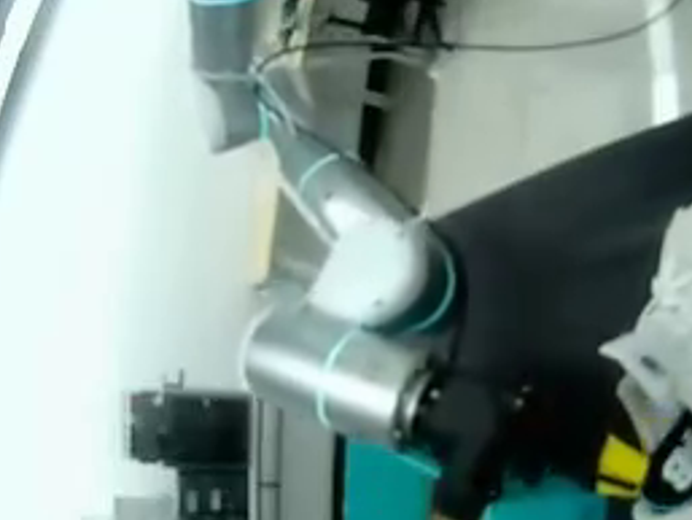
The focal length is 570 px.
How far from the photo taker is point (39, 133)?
9.739 ft

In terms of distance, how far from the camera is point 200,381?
3.099 m

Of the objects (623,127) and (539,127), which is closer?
(623,127)

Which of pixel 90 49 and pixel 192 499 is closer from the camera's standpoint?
pixel 192 499

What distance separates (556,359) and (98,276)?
113.43 inches

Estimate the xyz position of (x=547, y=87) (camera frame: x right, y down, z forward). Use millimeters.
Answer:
(743, -689, 2037)

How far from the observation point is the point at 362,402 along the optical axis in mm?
462

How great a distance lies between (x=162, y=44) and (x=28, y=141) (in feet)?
3.268

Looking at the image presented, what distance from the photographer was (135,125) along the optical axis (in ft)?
10.436

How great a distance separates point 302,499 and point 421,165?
6.834 ft

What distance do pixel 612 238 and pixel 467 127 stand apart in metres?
2.123

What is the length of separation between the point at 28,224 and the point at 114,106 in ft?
2.737

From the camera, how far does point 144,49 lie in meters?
3.244

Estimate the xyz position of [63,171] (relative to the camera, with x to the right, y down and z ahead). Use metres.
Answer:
(-1.656, -0.559, 3.000)

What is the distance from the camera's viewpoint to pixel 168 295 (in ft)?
10.207

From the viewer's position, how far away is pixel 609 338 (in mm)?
556

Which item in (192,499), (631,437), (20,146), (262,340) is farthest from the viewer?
(20,146)

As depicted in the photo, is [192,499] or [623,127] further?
[192,499]

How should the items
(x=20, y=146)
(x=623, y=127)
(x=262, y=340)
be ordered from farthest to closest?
(x=20, y=146)
(x=623, y=127)
(x=262, y=340)

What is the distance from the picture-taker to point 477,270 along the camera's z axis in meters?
0.852

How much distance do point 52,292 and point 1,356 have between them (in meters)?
0.471

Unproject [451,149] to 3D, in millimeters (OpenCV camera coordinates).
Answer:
(495, -546, 2721)

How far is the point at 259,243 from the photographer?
305.4 cm
